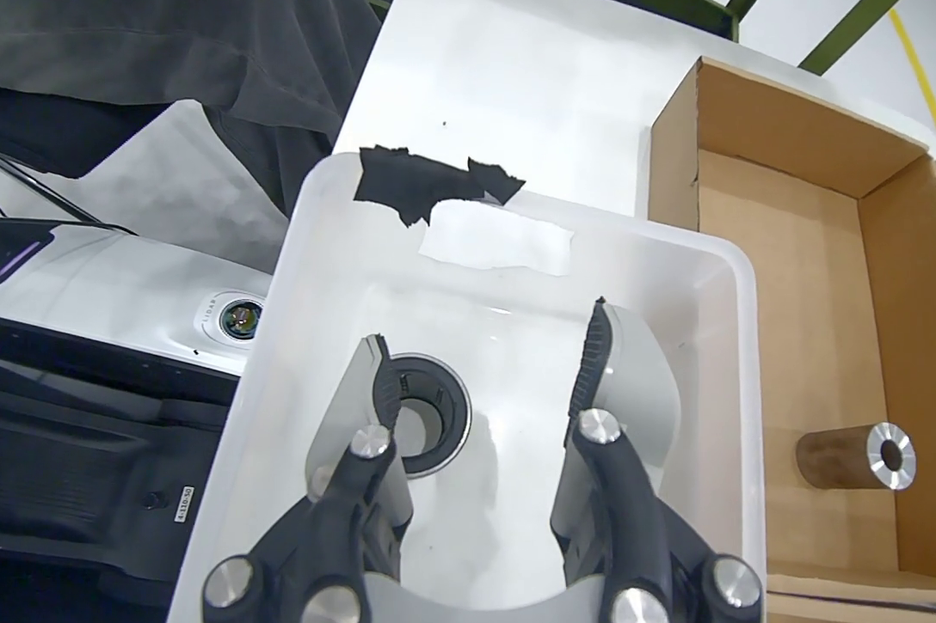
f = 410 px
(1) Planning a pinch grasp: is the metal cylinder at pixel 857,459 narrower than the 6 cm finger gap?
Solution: yes
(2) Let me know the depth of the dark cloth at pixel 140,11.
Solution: 30.9 cm
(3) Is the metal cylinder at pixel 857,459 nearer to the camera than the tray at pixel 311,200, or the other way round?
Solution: the tray
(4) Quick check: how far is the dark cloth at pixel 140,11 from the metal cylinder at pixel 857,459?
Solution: 61.8 cm
